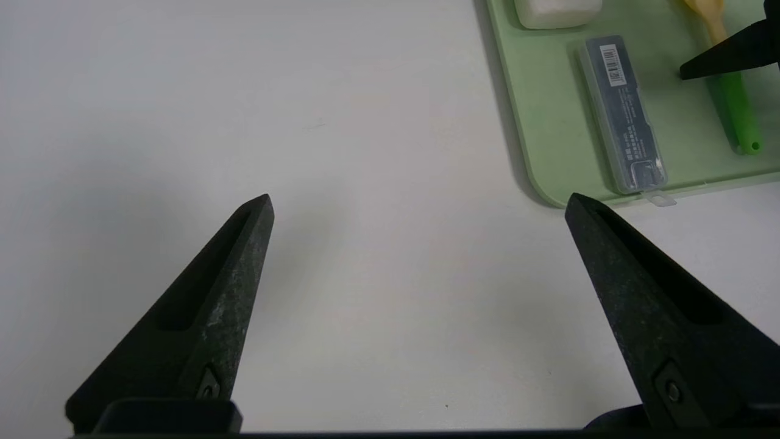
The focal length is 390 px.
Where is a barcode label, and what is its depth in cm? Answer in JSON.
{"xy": [610, 57], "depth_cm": 30.4}
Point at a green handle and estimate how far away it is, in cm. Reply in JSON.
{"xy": [738, 104], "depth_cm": 30.7}
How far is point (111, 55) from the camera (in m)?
0.294
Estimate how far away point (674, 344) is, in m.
0.076
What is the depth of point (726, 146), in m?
0.313
